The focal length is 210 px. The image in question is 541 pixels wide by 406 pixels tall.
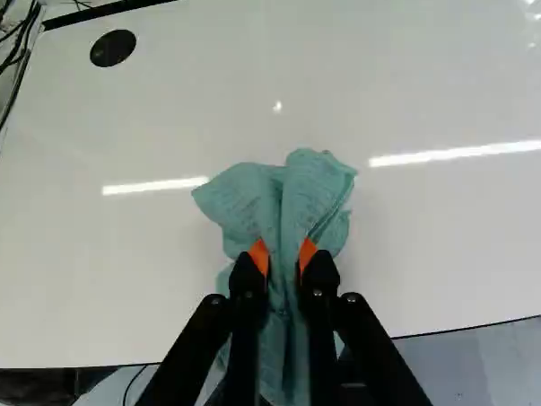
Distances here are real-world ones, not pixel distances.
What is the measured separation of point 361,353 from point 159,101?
40.7 centimetres

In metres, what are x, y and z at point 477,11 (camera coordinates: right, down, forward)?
(0.349, -0.324, 0.327)

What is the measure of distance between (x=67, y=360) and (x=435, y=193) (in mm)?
483

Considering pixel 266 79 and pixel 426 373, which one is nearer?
pixel 266 79

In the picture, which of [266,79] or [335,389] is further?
[266,79]

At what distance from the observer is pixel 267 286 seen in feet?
0.408

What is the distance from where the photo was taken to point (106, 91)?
37.3 cm

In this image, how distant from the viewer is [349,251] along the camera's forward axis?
0.806ft

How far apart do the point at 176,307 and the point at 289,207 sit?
0.205 meters

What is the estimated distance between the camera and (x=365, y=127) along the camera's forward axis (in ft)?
0.957

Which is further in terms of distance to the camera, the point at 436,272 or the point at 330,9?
the point at 330,9

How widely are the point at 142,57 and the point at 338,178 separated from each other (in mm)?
424

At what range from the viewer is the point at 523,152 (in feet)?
0.821

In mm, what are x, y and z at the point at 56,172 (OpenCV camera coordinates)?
(-324, -47, 337)

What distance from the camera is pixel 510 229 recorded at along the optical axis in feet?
0.743

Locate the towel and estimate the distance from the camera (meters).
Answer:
[279,199], 0.155 meters

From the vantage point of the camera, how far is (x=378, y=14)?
1.143 feet

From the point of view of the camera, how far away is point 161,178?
12.18 inches
